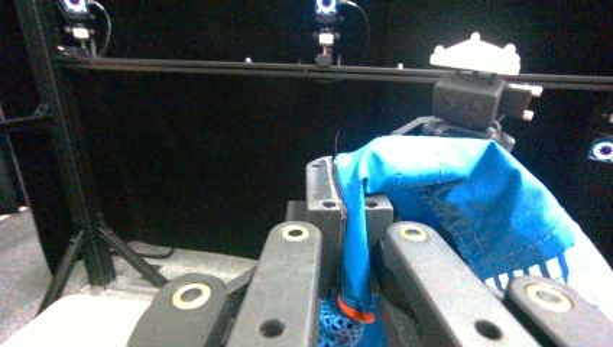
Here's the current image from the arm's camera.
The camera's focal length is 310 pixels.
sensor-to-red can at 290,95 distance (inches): Not in view
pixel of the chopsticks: No chopsticks in this image
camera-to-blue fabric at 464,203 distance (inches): 4
